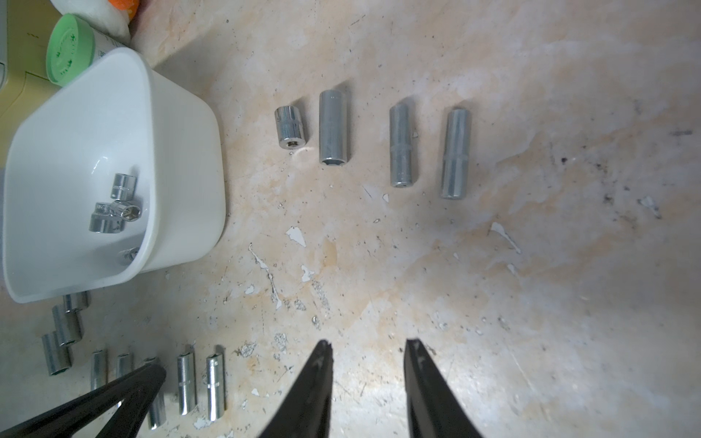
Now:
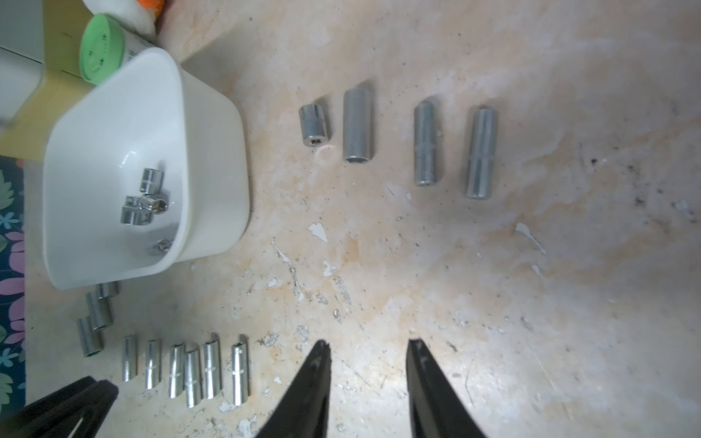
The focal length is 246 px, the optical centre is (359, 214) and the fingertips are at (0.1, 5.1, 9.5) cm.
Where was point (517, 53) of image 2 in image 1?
[488, 55]
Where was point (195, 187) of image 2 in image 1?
[163, 192]
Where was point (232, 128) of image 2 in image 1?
[207, 131]
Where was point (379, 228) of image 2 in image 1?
[357, 231]
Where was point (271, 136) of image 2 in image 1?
[248, 139]
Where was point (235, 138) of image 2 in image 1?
[210, 141]
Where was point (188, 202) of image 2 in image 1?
[155, 207]
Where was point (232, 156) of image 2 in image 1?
[206, 159]
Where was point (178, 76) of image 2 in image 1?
[146, 77]
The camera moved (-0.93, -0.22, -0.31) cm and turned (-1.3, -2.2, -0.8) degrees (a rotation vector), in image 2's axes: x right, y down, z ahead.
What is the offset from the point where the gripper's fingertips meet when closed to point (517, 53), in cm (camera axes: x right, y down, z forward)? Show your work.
Match in image 1: (488, 55)
Lens distortion: small
Without the rotation = (488, 55) rotated by (1.3, 2.2, 0.8) degrees = (505, 45)
Disparity in x = 505 − 517 = -12 px
Pixels from centre = 505 − 359 = 146 px
Depth = (focal length × move right − pixels from centre × move ahead) / disparity = (246 × (-0.93) − 146 × (-0.31)) / (-12) = (-228.78 − (-45.26)) / (-12) = -183.52 / (-12) = 15.3 cm
Right of the camera ≈ 9.8 cm
Down from the camera ≈ -9.4 cm
From the fingertips = (right, down, depth) − fingertips = (9.8, -9.4, 15.3) − (0.1, 5.1, 9.5) = (9.7, -14.5, 5.8) cm
Between the fingers? no
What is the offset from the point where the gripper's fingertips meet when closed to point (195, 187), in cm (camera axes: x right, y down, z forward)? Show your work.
Match in image 1: (163, 192)
Lens distortion: small
Without the rotation = (163, 192) rotated by (1.3, 2.2, 0.8) degrees = (178, 184)
Disparity in x = 178 − 195 = -17 px
Pixels from centre = 178 − 359 = -181 px
Depth = (focal length × move right − pixels from centre × move ahead) / disparity = (246 × (-0.93) − (-181) × (-0.31)) / (-17) = (-228.78 − 56.11) / (-17) = -284.89 / (-17) = 16.8 cm
Right of the camera = (x − centre x) × depth / focal length = (195 − 359) × 16.8 / 246 = -11.2 cm
Down from the camera = (y − centre y) × depth / focal length = (187 − 214) × 16.8 / 246 = -1.8 cm
From the fingertips = (right, down, depth) − fingertips = (-11.2, -1.8, 16.8) − (0.1, 5.1, 9.5) = (-11.3, -6.9, 7.3) cm
Between the fingers? no
